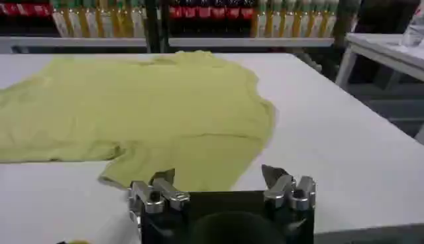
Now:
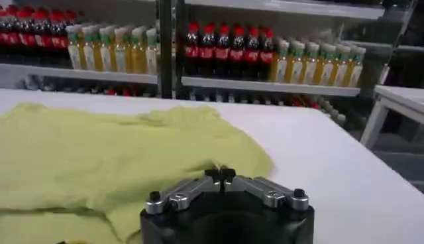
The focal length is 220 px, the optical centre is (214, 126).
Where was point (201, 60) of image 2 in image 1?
[185, 20]
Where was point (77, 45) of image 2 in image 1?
[61, 12]
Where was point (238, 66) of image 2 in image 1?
[221, 24]
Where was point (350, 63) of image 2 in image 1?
[325, 14]
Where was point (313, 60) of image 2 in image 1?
[290, 13]
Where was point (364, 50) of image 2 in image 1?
[337, 0]
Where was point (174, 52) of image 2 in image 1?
[159, 14]
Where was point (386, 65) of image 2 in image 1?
[355, 15]
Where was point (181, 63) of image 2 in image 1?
[166, 25]
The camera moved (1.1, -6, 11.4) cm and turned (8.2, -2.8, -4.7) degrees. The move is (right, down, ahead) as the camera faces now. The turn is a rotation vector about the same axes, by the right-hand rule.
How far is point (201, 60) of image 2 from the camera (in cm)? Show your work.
In image 1: (185, 20)
Lens distortion: small
Without the rotation = (185, 20) rotated by (-8.2, 2.8, 4.7) degrees = (204, 55)
Parallax in y = 55 - 60 = -5 px, too small to triangulate
Estimated depth ~ 106.2 cm
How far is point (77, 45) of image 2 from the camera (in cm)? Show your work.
In image 1: (61, 12)
Lens distortion: small
Without the rotation = (61, 12) rotated by (-8.2, 2.8, 4.7) degrees = (93, 42)
Parallax in x = 93 - 77 = 16 px
Pixels from centre = 93 - 214 = -121 px
Depth = (focal length * move right - pixels from centre * move ahead) / parallax = (220 * 1.1 - (-121) * 11.4) / 16 = (242 - (-1379.4)) / 16 = 1621.4 / 16 = 101.3 cm
